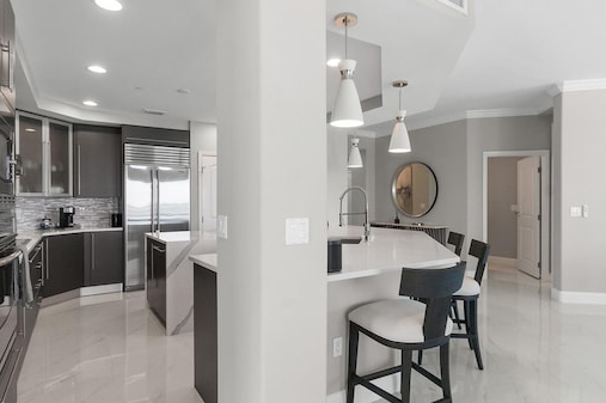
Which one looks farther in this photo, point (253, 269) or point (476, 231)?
point (476, 231)

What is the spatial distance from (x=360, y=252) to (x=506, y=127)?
4519 millimetres

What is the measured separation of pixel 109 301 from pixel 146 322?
1.18 meters

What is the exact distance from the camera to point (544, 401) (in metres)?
2.32

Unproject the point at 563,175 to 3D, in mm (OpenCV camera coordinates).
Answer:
(3144, -317, 4602)

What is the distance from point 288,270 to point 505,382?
1.95 metres

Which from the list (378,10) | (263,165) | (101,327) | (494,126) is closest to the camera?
(263,165)

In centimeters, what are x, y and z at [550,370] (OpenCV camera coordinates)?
(180, 122, 275)

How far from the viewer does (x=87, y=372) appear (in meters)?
2.88

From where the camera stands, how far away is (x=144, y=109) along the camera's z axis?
17.2 feet

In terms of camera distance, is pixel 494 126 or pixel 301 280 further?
pixel 494 126

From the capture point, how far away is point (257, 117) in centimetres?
160

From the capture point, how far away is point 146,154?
563cm

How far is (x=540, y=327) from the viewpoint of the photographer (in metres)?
3.70

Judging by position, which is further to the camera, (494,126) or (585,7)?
(494,126)

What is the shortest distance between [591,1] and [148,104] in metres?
4.58

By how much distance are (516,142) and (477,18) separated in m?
3.47

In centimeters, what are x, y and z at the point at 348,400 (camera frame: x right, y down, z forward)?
(26, 114, 222)

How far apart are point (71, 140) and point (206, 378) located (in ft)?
14.0

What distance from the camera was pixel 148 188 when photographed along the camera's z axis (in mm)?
5567

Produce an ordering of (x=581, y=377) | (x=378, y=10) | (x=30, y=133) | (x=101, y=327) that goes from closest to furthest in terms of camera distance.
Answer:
(x=378, y=10)
(x=581, y=377)
(x=101, y=327)
(x=30, y=133)

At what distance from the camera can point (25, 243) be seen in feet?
10.8

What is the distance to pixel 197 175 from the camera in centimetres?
605
